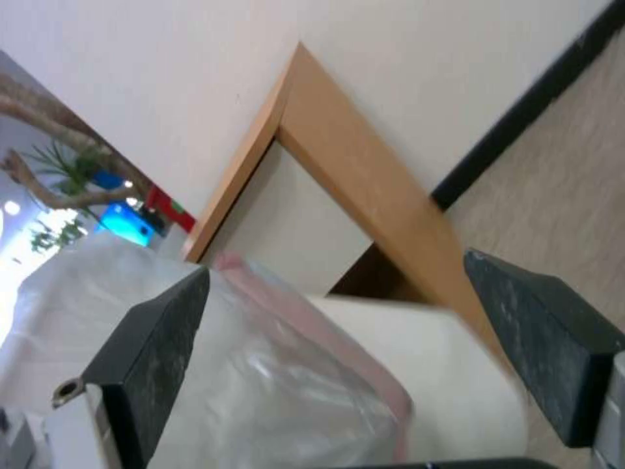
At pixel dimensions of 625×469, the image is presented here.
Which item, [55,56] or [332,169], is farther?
[55,56]

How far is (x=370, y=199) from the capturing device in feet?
1.406

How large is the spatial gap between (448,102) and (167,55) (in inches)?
23.39

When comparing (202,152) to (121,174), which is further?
(121,174)

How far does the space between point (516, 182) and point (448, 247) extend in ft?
0.583

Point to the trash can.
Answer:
(416, 383)

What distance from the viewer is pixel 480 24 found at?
61.4cm

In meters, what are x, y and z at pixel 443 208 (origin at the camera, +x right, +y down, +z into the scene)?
(0.315, -0.048, 0.768)

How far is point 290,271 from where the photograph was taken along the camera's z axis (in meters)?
0.431

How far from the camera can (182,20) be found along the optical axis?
62.1 cm

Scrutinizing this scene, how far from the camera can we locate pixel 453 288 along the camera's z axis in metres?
0.496

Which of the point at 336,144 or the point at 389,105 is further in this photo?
the point at 389,105

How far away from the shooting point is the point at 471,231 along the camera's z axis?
2.216 feet

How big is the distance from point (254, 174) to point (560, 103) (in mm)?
651

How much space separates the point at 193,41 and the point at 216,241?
0.397 metres

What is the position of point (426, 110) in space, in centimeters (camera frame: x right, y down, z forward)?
(24.6, -20.3, 68.8)

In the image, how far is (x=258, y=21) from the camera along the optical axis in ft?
2.030

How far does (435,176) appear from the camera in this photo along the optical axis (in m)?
0.756
